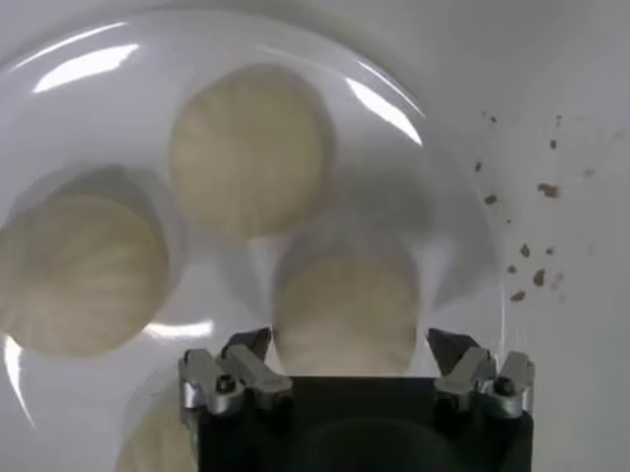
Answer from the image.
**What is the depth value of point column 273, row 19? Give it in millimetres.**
228 mm

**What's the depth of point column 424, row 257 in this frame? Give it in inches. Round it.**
10 in

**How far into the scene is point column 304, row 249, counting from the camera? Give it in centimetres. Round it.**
24 cm

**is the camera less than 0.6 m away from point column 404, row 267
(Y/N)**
Y

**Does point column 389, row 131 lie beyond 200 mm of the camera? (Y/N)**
Y

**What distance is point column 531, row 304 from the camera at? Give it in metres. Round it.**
0.26 m

